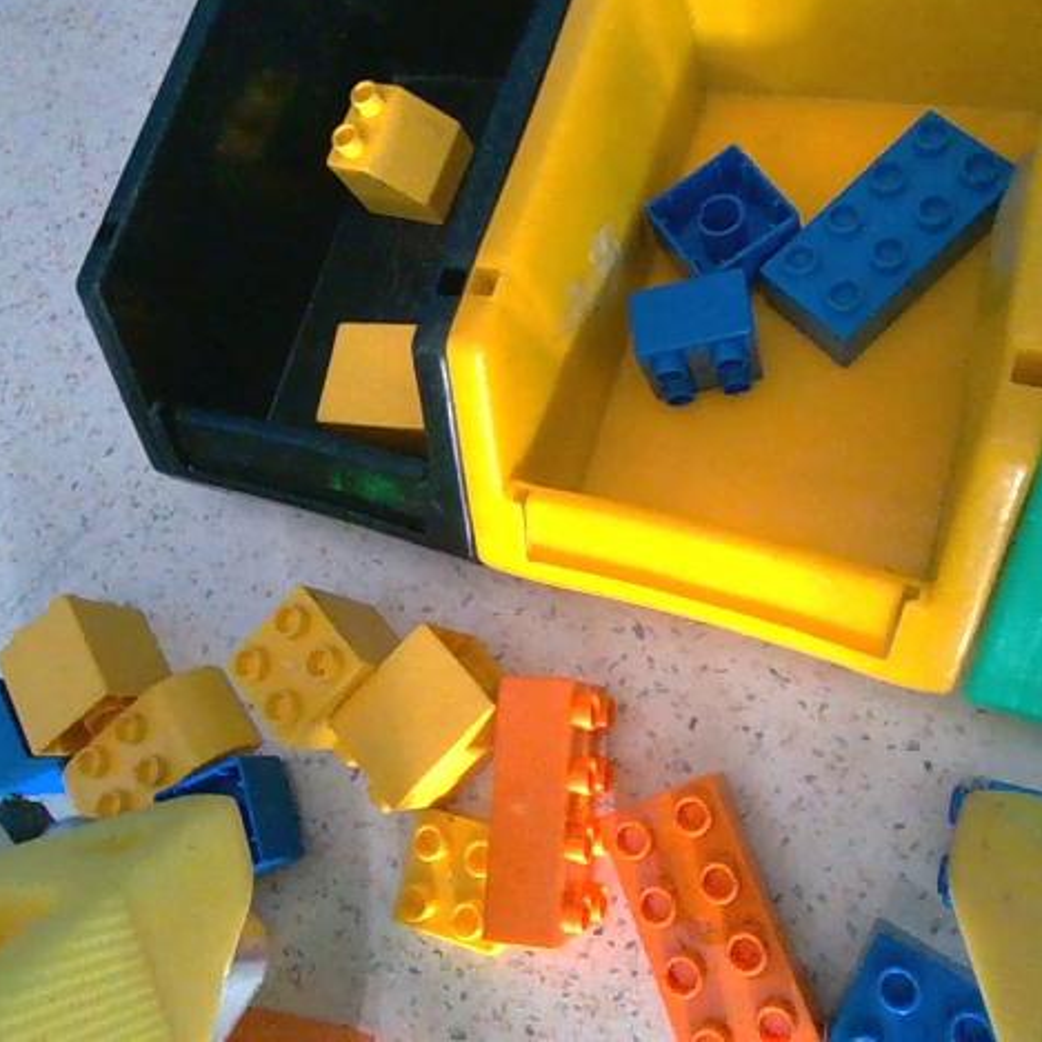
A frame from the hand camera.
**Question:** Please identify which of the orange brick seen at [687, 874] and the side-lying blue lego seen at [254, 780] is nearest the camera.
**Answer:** the orange brick

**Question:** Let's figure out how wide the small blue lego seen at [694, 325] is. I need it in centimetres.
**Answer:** 3.0 centimetres

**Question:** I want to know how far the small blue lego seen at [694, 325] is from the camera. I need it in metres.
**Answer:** 0.224 metres

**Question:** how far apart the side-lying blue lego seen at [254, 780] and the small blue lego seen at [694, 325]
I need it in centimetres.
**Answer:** 17.8 centimetres

